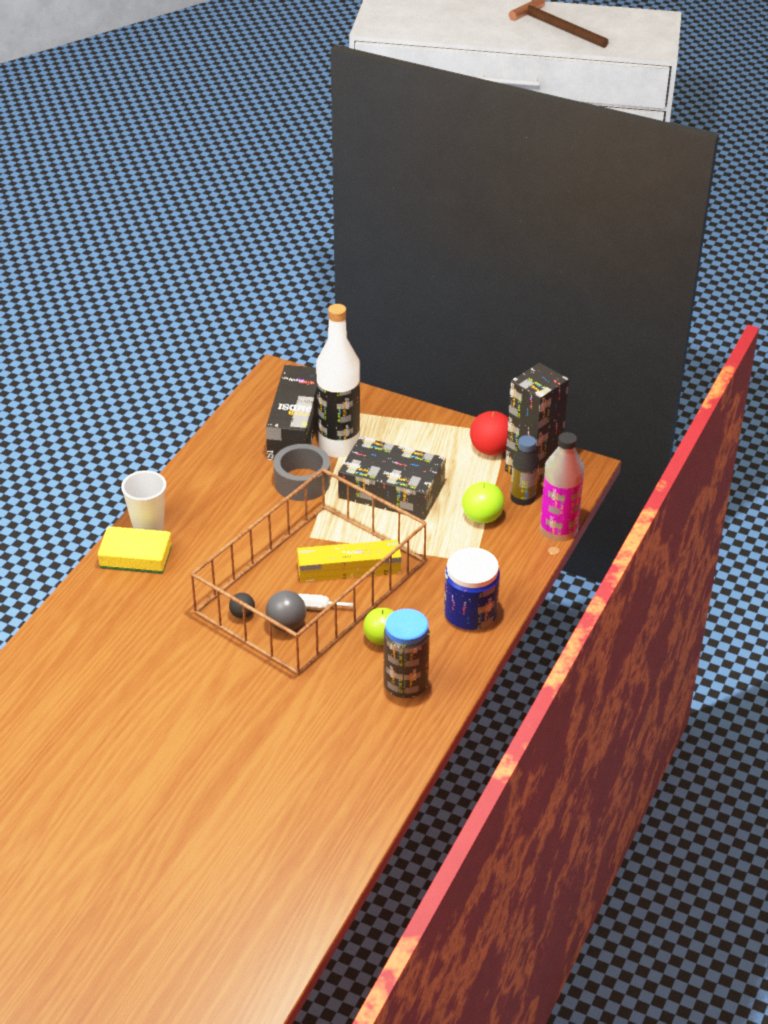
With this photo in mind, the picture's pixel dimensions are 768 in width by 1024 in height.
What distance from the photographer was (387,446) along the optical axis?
3.095 meters

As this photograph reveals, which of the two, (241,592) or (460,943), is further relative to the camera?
(241,592)

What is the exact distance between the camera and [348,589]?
278.3 cm

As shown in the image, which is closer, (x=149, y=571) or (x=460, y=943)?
(x=460, y=943)

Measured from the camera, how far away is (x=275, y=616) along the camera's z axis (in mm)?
2801

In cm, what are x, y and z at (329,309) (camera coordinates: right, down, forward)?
(-9.4, -34.7, 299.6)

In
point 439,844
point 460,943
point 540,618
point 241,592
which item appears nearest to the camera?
point 460,943

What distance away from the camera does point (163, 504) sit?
297.6 cm

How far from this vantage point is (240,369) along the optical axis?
14.421ft

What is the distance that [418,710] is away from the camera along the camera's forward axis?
8.907 feet

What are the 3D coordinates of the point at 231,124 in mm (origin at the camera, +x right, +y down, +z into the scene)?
(-464, -1179, 5312)

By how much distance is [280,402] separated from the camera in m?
3.165

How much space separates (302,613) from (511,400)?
1.798 ft

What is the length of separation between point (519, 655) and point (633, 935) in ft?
2.336

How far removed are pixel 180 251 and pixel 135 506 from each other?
1.979m

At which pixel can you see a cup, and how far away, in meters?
(145, 500), 2.935 meters

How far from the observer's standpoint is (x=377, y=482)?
3.026 m

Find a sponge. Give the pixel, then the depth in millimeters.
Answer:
(135,550), 2933 millimeters

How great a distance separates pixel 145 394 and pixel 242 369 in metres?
0.255
